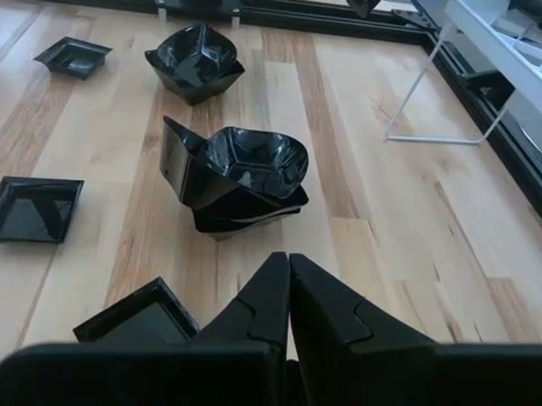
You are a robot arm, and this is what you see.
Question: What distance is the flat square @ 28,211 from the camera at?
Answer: 27.5 cm.

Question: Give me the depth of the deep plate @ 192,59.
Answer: 40.6 cm.

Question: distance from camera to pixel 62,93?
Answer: 38.6 cm.

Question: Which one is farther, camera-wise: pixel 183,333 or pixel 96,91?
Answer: Pixel 96,91.

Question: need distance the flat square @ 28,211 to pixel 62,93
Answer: 17.3 cm.

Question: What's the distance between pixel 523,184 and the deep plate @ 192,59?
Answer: 39.1 cm.

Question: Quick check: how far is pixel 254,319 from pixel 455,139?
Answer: 45.6 cm.

